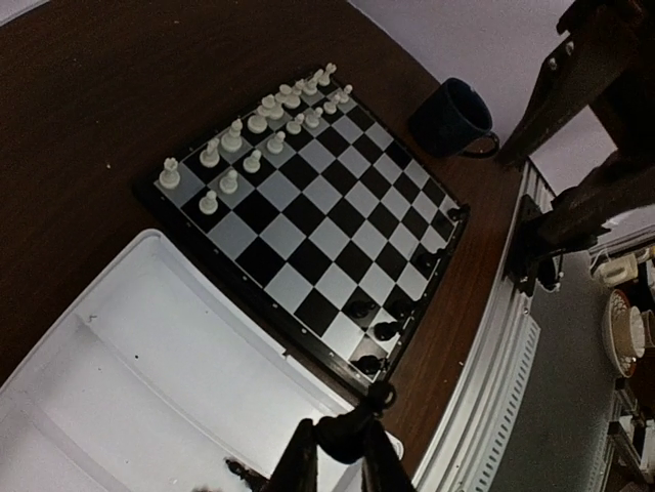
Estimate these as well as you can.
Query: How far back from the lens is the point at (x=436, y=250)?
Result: Around 15.0 inches
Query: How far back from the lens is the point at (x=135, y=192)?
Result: Around 10.0 inches
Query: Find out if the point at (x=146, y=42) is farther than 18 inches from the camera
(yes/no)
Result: No
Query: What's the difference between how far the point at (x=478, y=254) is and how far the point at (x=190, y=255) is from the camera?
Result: Around 6.9 inches
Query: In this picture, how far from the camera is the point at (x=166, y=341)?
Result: Around 9.3 inches
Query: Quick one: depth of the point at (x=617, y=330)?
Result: Around 21.7 inches
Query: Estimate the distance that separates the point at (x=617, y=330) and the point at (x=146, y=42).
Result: Around 37.0 inches
